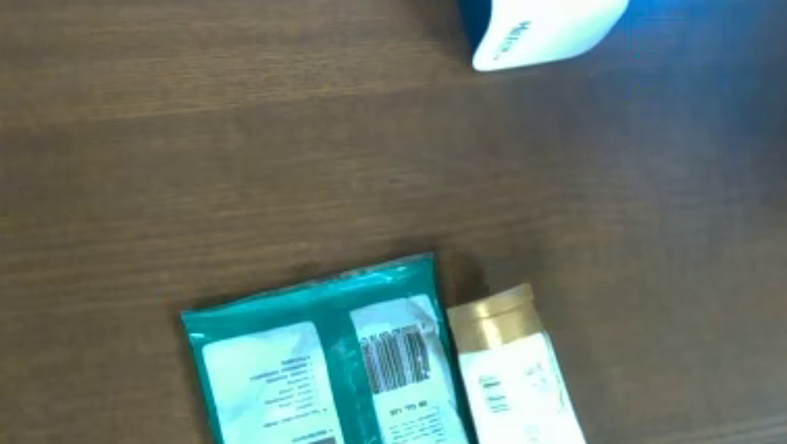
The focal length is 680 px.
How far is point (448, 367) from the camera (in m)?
0.378
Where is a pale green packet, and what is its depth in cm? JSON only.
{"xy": [325, 370], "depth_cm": 36.2}
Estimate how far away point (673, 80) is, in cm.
45.4
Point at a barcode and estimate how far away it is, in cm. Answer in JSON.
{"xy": [394, 351], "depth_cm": 37.2}
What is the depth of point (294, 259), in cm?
38.2
